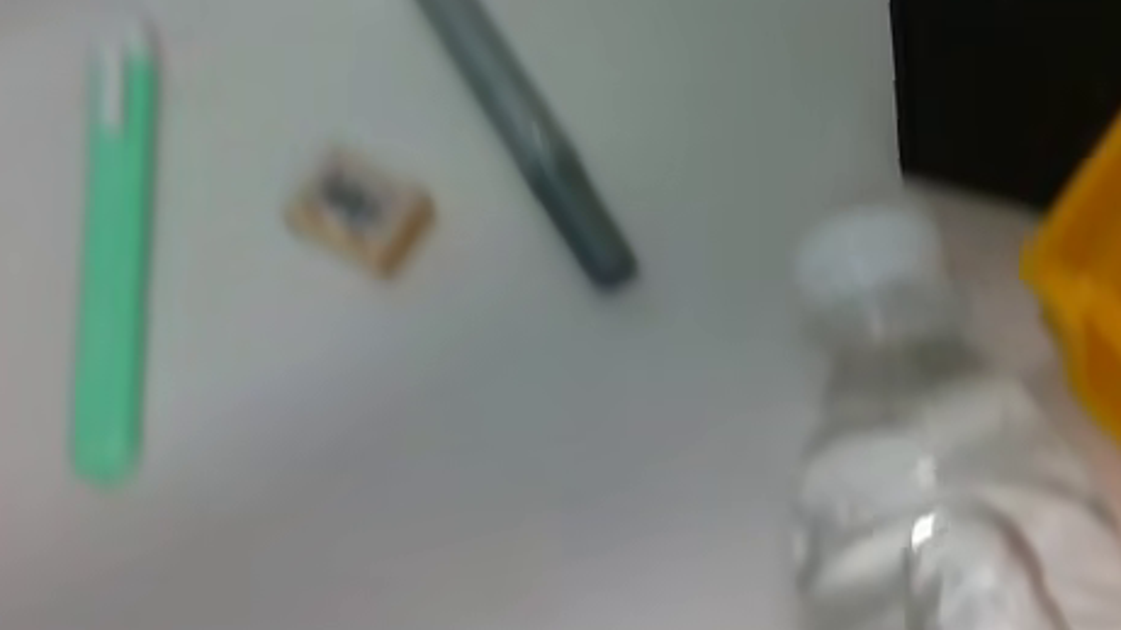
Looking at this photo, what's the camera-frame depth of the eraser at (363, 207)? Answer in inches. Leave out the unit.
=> 13.9
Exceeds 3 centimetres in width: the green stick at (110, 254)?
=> No.
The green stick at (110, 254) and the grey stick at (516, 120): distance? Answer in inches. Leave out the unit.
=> 4.2
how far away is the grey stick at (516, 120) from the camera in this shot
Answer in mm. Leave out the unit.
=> 357
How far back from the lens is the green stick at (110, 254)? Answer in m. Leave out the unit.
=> 0.368
